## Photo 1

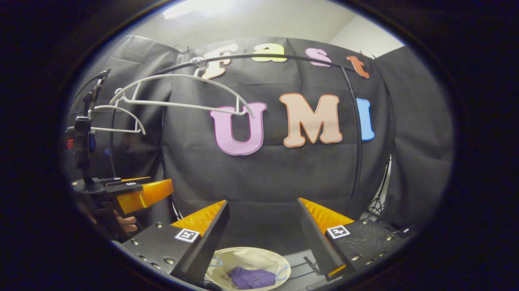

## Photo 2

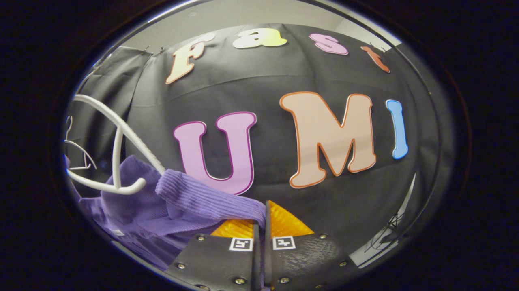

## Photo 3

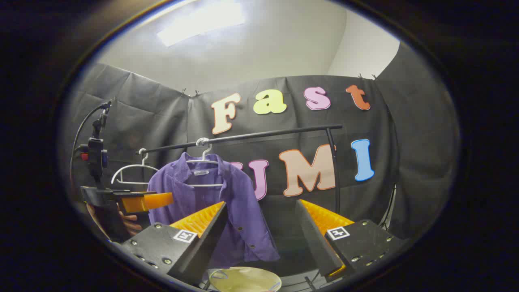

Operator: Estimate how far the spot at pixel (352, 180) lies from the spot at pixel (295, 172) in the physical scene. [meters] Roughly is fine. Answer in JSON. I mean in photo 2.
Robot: {"value_m": 0.21}
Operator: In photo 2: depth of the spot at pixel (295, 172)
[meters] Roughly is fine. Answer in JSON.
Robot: {"value_m": 0.35}
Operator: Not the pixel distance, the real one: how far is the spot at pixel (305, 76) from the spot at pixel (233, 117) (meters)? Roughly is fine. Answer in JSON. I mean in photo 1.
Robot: {"value_m": 0.50}
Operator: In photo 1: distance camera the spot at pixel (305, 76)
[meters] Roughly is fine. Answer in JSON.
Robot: {"value_m": 0.62}
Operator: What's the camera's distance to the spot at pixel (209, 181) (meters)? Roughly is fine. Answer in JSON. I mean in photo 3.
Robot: {"value_m": 0.43}
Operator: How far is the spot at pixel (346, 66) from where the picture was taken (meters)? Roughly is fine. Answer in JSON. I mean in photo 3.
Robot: {"value_m": 1.04}
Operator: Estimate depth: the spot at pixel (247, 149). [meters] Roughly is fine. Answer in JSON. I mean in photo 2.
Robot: {"value_m": 0.36}
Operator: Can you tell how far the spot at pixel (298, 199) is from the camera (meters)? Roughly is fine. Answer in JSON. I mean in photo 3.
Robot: {"value_m": 0.68}
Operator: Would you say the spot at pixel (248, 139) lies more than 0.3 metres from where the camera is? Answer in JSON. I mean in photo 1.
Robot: {"value": true}
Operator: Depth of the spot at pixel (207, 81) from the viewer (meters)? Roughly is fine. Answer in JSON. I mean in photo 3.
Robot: {"value_m": 1.27}
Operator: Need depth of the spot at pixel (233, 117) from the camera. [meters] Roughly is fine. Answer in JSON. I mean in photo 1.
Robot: {"value_m": 0.66}
